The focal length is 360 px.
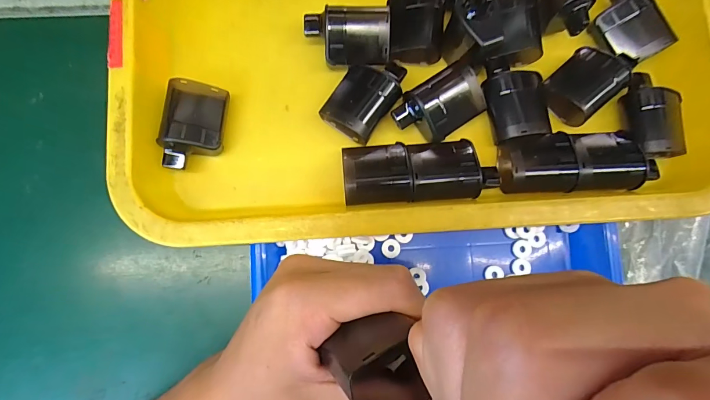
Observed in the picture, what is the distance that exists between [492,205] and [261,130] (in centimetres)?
15.5

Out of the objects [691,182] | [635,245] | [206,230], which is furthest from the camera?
[635,245]

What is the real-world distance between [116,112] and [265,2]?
12.5 cm

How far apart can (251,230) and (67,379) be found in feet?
0.629

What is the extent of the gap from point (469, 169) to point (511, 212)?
0.035m

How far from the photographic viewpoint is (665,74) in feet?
0.827

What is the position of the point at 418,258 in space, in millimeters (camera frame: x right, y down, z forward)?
(46, 43, 265)

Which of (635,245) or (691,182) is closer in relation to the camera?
(691,182)

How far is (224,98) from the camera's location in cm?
23.5

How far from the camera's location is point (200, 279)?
26.2 cm

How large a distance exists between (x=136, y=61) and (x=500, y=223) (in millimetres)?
238

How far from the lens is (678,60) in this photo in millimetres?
246

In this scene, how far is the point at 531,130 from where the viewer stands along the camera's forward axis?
22.7 centimetres

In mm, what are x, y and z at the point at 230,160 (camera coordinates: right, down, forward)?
(-84, -26, 240)

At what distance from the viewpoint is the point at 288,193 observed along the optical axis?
24.5 centimetres

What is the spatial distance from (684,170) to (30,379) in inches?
18.41

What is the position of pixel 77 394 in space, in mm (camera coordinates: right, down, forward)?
(-198, 139, 248)

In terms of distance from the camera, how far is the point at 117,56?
0.713 feet

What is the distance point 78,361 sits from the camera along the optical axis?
10.01 inches

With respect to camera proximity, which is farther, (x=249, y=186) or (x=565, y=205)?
(x=249, y=186)

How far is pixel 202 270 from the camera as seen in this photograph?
0.263 meters

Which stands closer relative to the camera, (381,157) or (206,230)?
(206,230)

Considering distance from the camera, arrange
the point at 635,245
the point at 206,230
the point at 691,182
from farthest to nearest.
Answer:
the point at 635,245
the point at 691,182
the point at 206,230
